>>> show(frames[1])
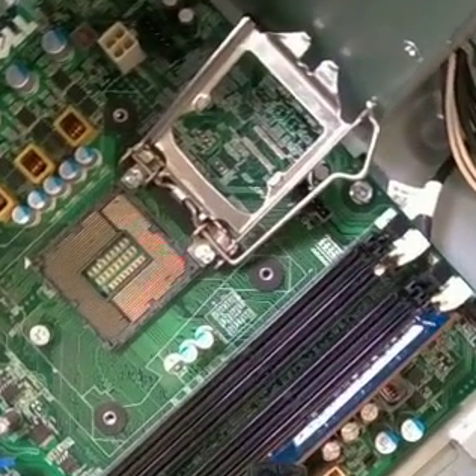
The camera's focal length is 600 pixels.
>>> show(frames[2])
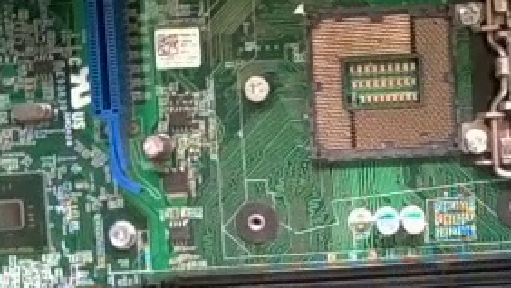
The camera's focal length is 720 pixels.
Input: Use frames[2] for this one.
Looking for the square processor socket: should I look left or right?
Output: right
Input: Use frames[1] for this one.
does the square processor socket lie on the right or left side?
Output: left
